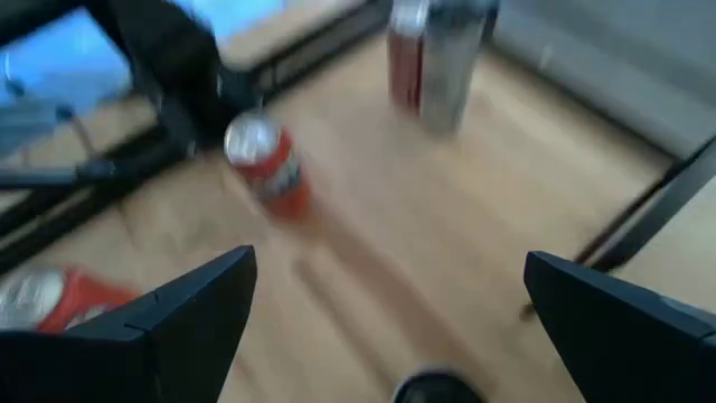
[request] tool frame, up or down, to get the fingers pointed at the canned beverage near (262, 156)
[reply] Down
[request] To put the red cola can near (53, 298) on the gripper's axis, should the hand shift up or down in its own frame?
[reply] Down
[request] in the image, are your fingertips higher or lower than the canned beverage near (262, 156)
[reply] Lower
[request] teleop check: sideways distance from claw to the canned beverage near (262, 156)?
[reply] Left by 10.5 centimeters
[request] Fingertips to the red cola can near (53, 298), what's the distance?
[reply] 31.6 centimeters
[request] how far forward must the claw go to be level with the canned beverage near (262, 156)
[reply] 22.7 centimeters
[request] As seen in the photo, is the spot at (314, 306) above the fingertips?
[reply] No
